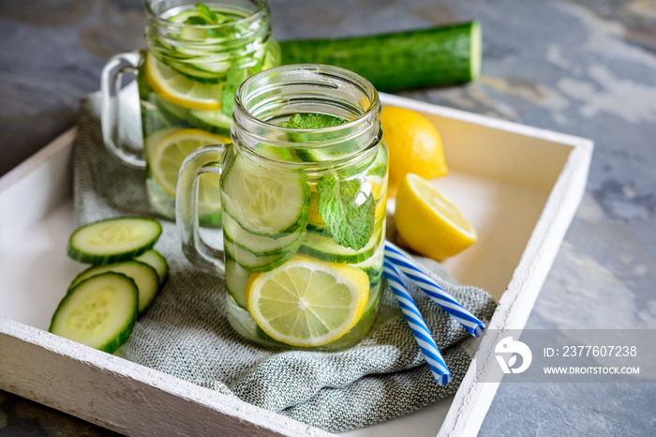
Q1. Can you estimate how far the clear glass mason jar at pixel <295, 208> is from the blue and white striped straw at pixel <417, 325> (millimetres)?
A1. 92

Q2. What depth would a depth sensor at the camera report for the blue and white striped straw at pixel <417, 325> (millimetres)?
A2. 524

